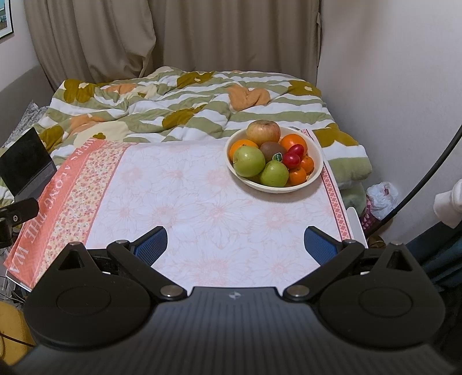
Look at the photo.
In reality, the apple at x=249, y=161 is 54 millimetres wide.
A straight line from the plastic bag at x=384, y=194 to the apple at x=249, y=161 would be 674 millimetres long.
